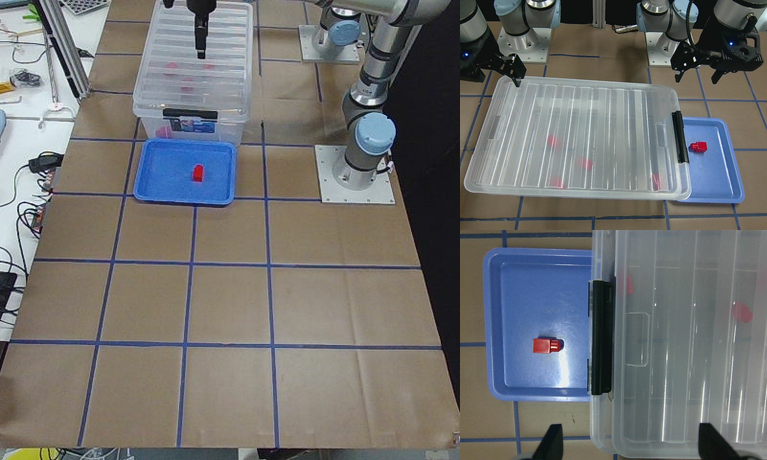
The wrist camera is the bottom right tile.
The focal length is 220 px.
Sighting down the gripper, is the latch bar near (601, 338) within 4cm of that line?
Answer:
No
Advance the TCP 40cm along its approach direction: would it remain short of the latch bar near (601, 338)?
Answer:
No
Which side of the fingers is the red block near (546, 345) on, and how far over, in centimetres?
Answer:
16.2 to the left
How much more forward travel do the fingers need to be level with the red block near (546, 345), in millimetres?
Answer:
331
